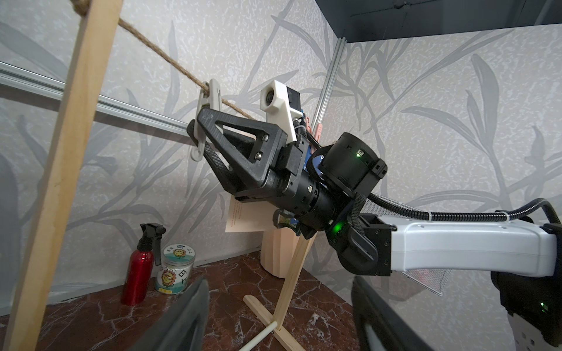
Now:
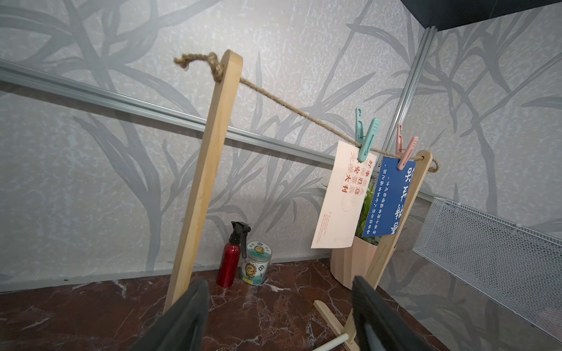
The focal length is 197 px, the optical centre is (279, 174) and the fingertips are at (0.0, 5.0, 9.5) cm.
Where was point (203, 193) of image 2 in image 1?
[62, 178]
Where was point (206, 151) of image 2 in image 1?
[64, 116]
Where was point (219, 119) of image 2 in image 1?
[85, 70]
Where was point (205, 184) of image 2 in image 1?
[64, 164]
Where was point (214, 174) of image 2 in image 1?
[83, 152]
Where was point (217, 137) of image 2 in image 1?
[83, 97]
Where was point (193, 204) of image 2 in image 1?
[43, 196]
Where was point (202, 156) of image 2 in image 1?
[58, 124]
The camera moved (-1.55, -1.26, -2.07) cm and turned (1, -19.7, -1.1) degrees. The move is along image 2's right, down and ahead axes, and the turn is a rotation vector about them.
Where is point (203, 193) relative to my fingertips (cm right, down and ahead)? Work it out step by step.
Match in image 1: (62, 178)
Lens distortion: small
Without the rotation = (62, 178) rotated by (-1, 19.7, 1.1) degrees = (174, 177)
Shift in x = 174 - 203 = -29 px
Pixels from centre = 174 - 279 = -105 px
Depth = (focal length * move right - pixels from centre * move ahead) / shift = (197 * (-1.55) - (-105) * (-2.07)) / (-29) = (-305.35 - 217.35) / (-29) = -522.7 / (-29) = 18.0 cm
Right of the camera = (x - centre x) * depth / focal length = (203 - 279) * 18.0 / 197 = -6.9 cm
Down from the camera = (y - centre y) * depth / focal length = (193 - 174) * 18.0 / 197 = 1.7 cm
From the fingertips = (right, down, depth) - fingertips = (-6.9, 1.7, 18.0) - (0.0, 5.0, 9.5) = (-6.9, -3.3, 8.5) cm
Between the fingers? no
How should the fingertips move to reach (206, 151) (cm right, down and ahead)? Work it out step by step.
Match in image 1: (64, 116)
Lens distortion: small
Without the rotation = (64, 116) rotated by (-1, 19.7, 1.1) degrees = (176, 130)
Shift in x = 176 - 206 = -30 px
Pixels from centre = 176 - 279 = -103 px
Depth = (focal length * move right - pixels from centre * move ahead) / shift = (197 * (-1.55) - (-103) * (-2.07)) / (-30) = (-305.35 - 213.21) / (-30) = -518.56 / (-30) = 17.3 cm
Right of the camera = (x - centre x) * depth / focal length = (206 - 279) * 17.3 / 197 = -6.4 cm
Down from the camera = (y - centre y) * depth / focal length = (151 - 174) * 17.3 / 197 = -2.0 cm
From the fingertips = (right, down, depth) - fingertips = (-6.4, -2.0, 17.3) - (0.0, 5.0, 9.5) = (-6.4, -7.0, 7.8) cm
Between the fingers? no
